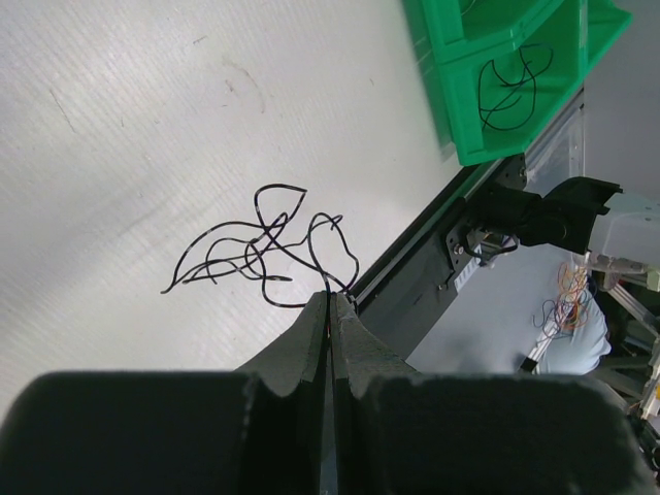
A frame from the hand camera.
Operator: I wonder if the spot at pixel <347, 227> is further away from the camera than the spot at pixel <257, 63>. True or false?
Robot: true
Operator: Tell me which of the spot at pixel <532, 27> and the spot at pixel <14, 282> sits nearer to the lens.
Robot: the spot at pixel <14, 282>
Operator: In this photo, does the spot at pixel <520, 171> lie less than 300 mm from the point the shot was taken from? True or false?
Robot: false
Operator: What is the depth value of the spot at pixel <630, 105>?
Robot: roughly 634 mm
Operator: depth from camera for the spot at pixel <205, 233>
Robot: roughly 305 mm
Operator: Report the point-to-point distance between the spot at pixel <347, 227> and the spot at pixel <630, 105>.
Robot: roughly 555 mm
